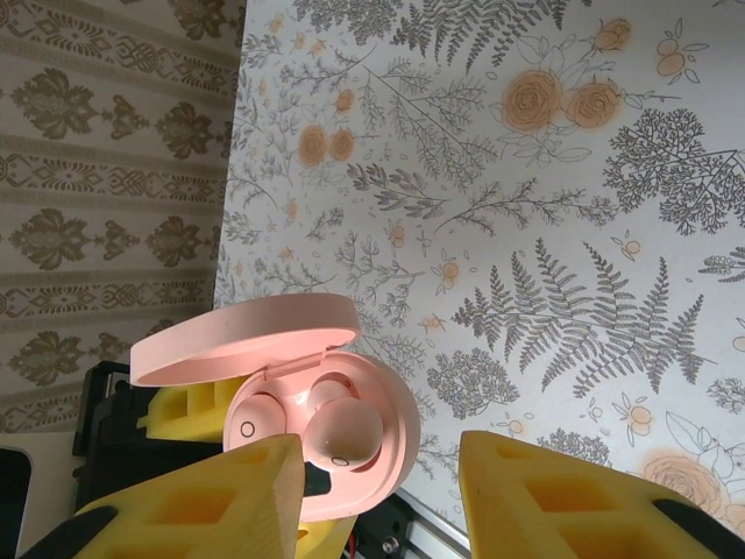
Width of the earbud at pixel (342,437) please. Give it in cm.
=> Approximately 1.7 cm.
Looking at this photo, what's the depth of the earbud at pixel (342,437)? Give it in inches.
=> Approximately 3.9 in.
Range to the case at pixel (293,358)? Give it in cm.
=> Approximately 11.9 cm.
